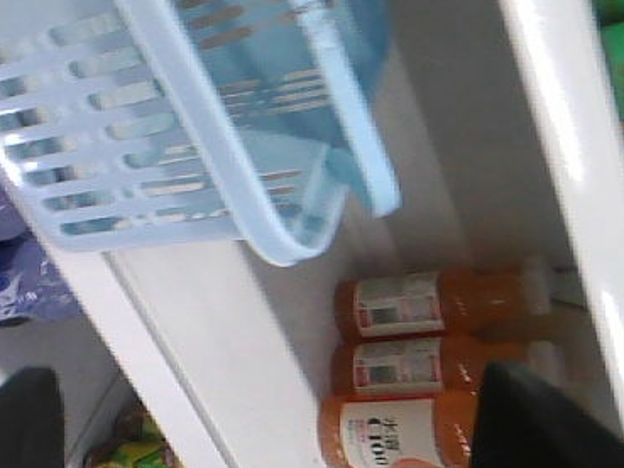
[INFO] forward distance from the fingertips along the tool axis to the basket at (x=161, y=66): 8.0 inches
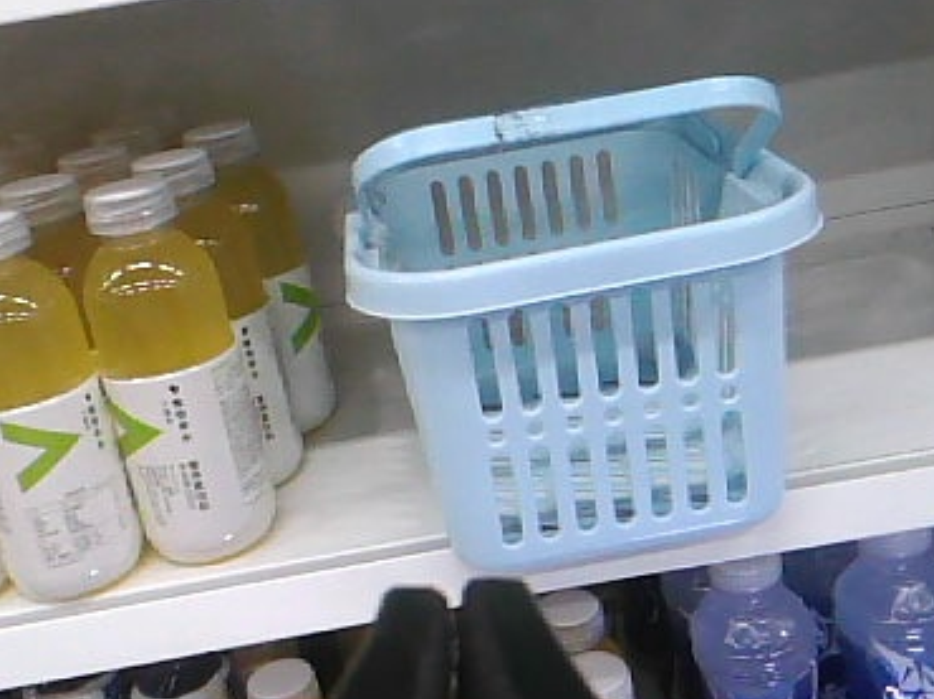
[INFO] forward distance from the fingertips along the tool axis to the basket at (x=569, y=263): 13.9 inches
